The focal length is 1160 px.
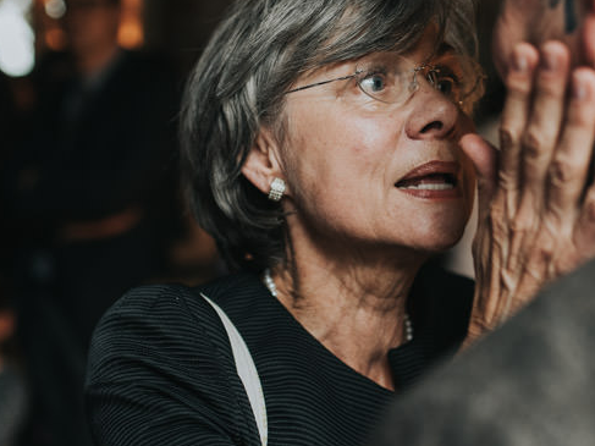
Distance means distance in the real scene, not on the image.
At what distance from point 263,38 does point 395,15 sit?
18cm

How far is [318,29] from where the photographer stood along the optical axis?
1.53 meters

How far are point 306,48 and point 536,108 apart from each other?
615 millimetres

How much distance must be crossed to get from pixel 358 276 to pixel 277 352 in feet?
0.69

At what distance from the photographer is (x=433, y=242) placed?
152cm

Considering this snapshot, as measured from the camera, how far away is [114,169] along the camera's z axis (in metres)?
3.34

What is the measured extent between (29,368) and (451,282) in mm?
2128

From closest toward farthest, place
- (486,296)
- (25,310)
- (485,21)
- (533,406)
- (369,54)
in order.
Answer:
(533,406), (486,296), (369,54), (25,310), (485,21)

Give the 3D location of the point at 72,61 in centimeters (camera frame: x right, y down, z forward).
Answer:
(-76, -54, 402)

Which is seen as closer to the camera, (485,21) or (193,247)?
(193,247)

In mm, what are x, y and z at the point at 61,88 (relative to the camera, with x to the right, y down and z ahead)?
(-728, -415, 3689)

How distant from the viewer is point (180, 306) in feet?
4.58

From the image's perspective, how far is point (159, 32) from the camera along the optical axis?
6.31m

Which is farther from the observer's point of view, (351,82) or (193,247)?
(193,247)

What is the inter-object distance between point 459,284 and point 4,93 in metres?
2.54

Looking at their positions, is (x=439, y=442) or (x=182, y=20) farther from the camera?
(x=182, y=20)

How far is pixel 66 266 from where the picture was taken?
11.3ft

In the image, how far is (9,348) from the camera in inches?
150

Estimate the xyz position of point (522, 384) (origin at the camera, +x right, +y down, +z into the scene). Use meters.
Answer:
(0.13, 0.09, 0.67)

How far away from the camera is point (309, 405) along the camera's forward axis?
54.1 inches

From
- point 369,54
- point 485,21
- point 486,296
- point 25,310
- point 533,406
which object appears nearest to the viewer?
point 533,406

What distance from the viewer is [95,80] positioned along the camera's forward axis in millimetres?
3554

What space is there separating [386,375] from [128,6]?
5.12 m
